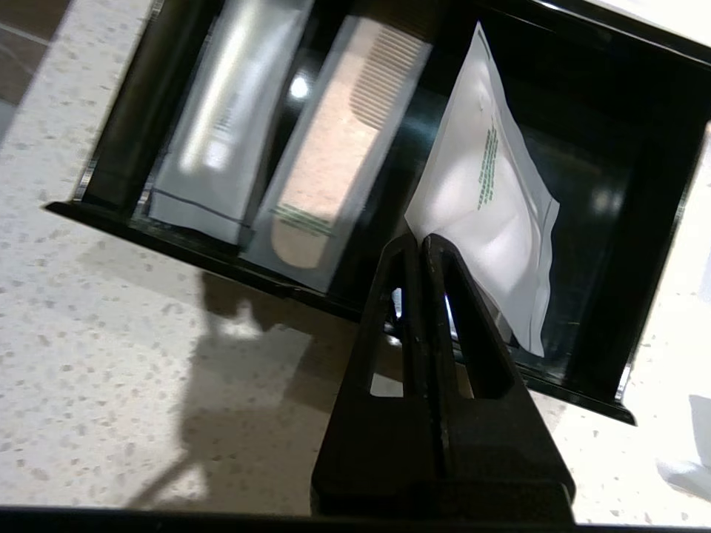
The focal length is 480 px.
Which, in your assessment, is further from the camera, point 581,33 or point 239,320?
point 239,320

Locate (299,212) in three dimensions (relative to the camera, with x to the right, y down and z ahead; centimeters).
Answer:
(-2.3, -2.2, 20.2)

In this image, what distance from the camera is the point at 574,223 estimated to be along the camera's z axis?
0.202m

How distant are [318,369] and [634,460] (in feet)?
0.471

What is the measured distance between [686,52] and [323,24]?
13.7 centimetres

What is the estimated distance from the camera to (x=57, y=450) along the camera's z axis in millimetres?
203

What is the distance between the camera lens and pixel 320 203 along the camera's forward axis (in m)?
0.203

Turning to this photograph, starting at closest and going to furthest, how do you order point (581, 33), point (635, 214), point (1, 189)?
point (581, 33) < point (635, 214) < point (1, 189)

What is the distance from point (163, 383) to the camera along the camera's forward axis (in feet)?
0.677

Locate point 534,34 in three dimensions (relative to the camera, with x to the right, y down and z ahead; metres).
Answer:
(0.066, -0.086, 0.176)

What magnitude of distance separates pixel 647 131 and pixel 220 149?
0.584 feet

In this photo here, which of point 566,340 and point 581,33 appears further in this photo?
point 566,340

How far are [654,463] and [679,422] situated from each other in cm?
2.2

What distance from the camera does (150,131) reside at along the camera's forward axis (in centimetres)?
20.0

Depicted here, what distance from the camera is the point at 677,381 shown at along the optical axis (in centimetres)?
20.7

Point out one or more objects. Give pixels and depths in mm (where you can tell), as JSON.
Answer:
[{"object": "square white packet", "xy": [489, 215]}, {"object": "open black drawer", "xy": [652, 244], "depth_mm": 172}, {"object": "tube packet", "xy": [215, 126], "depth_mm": 197}]

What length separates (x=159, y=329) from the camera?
209mm

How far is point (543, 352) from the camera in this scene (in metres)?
0.198
